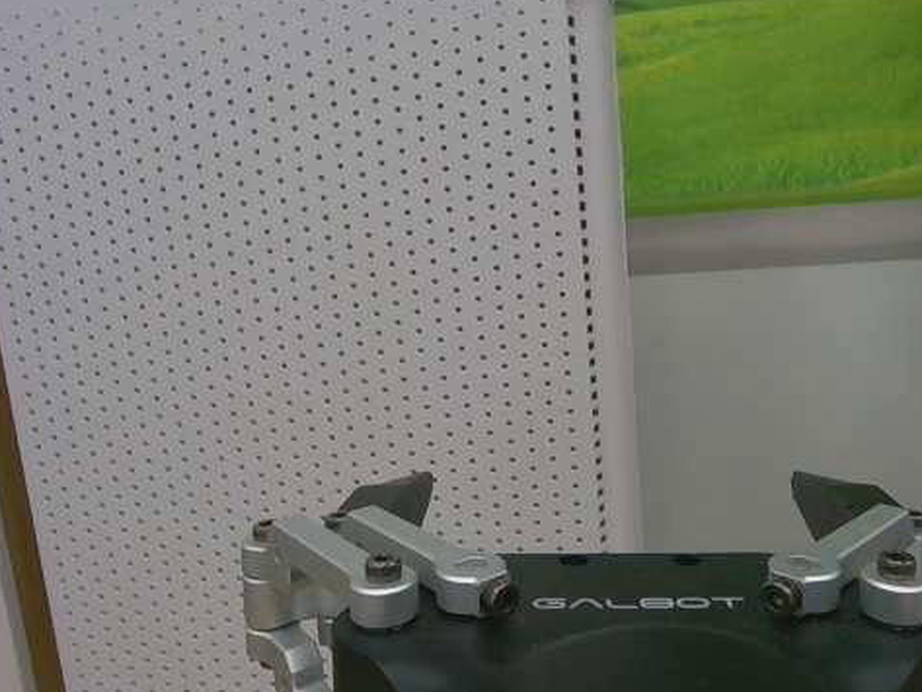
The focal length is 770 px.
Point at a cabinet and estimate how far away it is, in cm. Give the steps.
Position in the image: (279, 318)
Endpoints: (5, 363), (627, 297)
Apparent span = sqrt((627 - 5)^2 + (363 - 297)^2) = 625 px
Real span: about 54.4 cm
Depth = focal length * real span / apparent span = 770 * 54.4 / 625 = 67.0 cm
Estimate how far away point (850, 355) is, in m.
1.117
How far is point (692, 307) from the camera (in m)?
1.129
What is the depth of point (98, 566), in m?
0.694
